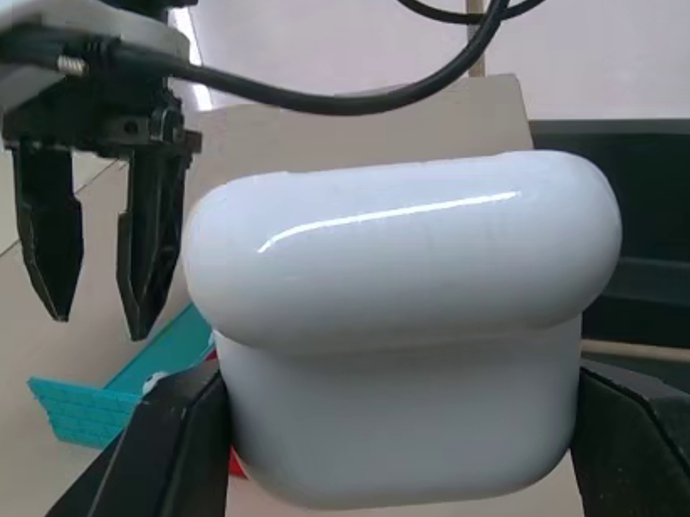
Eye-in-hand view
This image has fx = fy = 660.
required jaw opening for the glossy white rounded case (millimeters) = 45
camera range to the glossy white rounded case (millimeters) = 73
